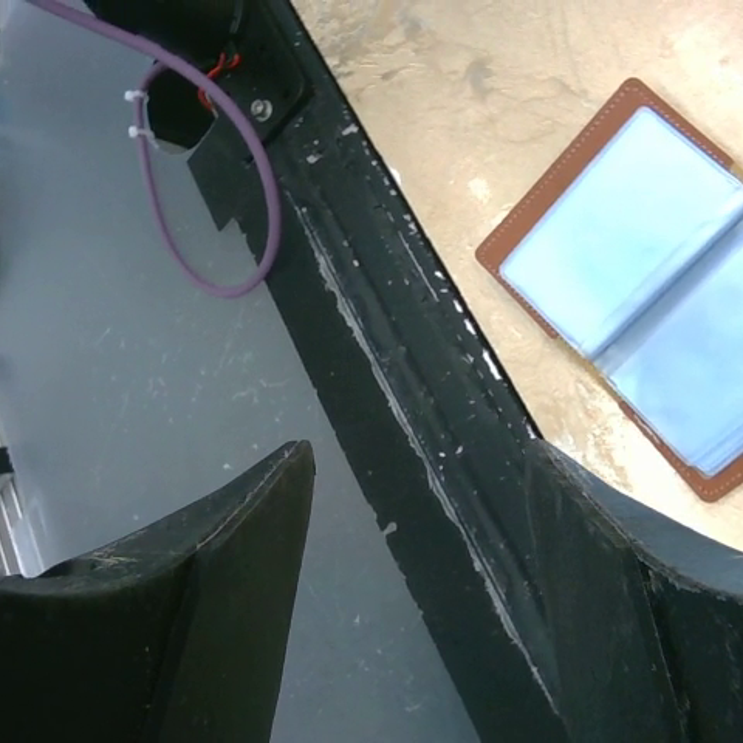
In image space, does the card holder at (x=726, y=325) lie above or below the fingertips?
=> above
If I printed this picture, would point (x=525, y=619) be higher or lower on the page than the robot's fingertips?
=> lower
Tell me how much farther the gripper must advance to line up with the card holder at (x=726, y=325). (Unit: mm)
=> 94 millimeters
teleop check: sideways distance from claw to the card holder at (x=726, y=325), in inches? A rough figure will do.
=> 5 inches right
